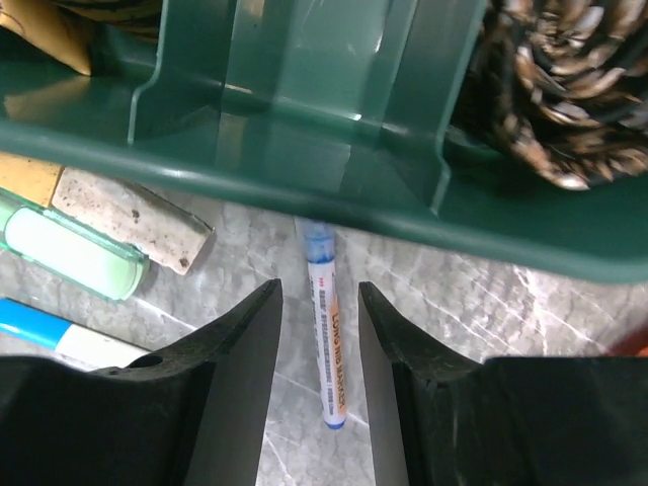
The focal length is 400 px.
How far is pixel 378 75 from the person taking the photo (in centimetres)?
13.3

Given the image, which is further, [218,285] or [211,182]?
[218,285]

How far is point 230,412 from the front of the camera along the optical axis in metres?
0.083

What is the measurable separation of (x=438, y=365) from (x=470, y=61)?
64mm

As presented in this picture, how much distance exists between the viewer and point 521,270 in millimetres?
177

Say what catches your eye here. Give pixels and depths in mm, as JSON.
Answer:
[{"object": "blue pen", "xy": [41, 329], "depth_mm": 167}, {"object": "pale green eraser", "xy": [71, 253], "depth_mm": 150}, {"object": "beige eraser", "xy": [132, 218], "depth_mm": 147}, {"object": "blue cap", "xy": [319, 244], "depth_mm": 158}]

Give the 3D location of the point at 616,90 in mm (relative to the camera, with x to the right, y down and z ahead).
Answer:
(67, -35, 93)

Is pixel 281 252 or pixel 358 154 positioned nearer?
pixel 358 154

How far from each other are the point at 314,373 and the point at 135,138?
0.488ft

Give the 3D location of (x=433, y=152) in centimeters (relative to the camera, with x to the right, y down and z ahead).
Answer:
(2.1, -1.8, 8.1)

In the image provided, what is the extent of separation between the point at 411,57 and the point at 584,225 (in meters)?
0.066

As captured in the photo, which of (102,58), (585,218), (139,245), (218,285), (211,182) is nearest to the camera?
(211,182)

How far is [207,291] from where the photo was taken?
0.173 metres

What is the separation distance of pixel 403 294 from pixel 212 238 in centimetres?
8.6

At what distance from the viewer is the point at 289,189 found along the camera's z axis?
2.84 inches

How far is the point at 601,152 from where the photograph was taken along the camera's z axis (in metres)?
0.089

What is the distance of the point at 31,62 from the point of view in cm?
11.3

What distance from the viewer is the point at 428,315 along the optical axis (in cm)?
18.4
